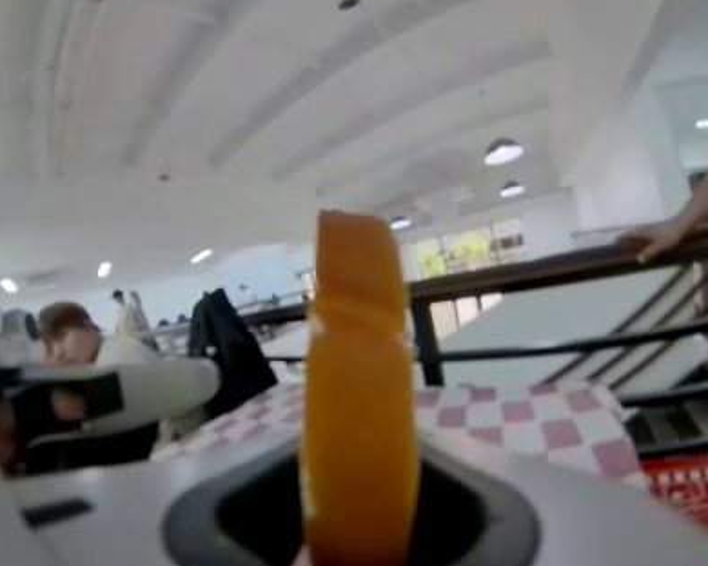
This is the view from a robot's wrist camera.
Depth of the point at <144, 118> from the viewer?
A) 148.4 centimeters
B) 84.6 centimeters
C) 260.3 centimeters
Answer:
C
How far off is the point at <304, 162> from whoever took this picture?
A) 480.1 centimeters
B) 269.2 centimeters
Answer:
A
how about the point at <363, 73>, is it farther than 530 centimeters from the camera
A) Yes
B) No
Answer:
B
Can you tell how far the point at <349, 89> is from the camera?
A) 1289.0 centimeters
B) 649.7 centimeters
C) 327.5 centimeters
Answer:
C
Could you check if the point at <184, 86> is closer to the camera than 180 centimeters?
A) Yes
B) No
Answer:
B
